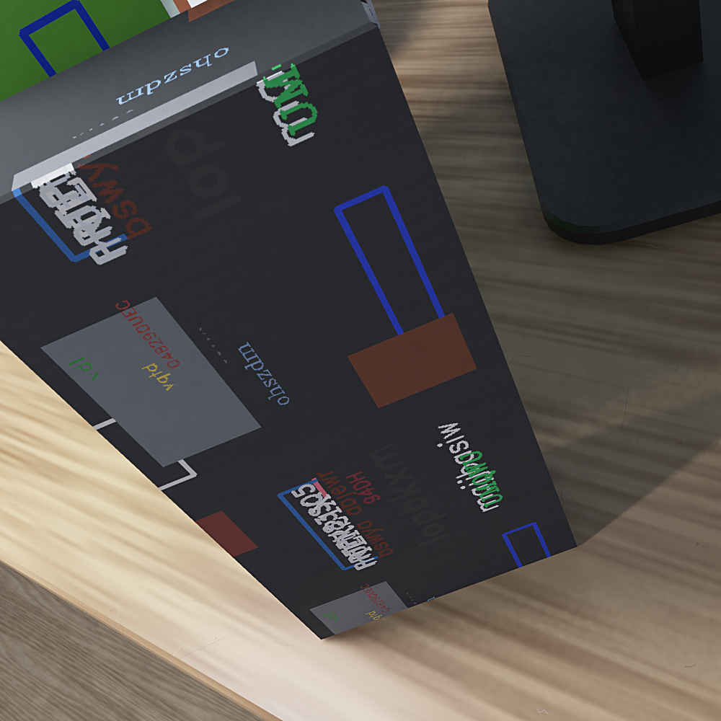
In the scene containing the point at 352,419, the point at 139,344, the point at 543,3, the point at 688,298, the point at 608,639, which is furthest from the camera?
the point at 543,3

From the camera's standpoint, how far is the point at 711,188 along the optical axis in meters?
0.305

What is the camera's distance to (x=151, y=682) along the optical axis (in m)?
1.362

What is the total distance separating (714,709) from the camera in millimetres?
211

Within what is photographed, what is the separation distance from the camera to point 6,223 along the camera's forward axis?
0.446 ft

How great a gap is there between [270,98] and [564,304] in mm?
203

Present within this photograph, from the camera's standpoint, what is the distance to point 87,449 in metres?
0.356

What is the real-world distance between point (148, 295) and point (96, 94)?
0.117 ft

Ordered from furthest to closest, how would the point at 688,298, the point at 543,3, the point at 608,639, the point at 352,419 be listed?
the point at 543,3, the point at 688,298, the point at 608,639, the point at 352,419

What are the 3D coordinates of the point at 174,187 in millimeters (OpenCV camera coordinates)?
(-31, -29, 137)

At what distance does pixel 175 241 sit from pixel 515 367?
0.591ft

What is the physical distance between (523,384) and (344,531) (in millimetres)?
104

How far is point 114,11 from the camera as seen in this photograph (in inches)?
6.50

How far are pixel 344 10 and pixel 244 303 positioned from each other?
5.5 centimetres

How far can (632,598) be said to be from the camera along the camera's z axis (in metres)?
0.235

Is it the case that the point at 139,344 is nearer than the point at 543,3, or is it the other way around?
the point at 139,344

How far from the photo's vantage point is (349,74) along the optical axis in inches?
5.07

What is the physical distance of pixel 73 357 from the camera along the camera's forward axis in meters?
0.159

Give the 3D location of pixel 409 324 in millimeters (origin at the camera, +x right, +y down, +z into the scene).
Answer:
(10, -7, 170)

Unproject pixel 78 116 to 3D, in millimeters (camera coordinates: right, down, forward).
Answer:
(-48, -41, 141)

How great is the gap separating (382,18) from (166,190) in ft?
1.320

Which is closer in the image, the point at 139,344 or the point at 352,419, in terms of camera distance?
the point at 139,344
